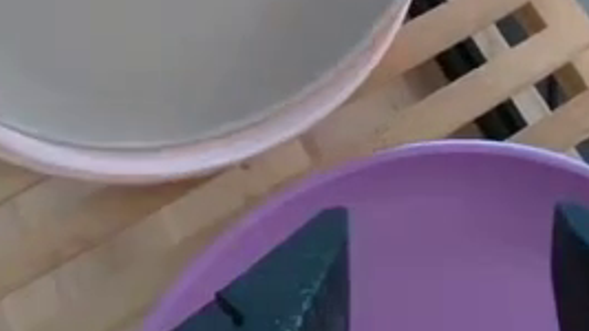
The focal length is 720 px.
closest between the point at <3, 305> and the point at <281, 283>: the point at <281, 283>
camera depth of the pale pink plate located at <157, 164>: 220 millimetres
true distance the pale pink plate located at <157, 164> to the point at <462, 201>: 91 millimetres
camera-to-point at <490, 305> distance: 203 millimetres
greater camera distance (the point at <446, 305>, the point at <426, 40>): the point at <426, 40>
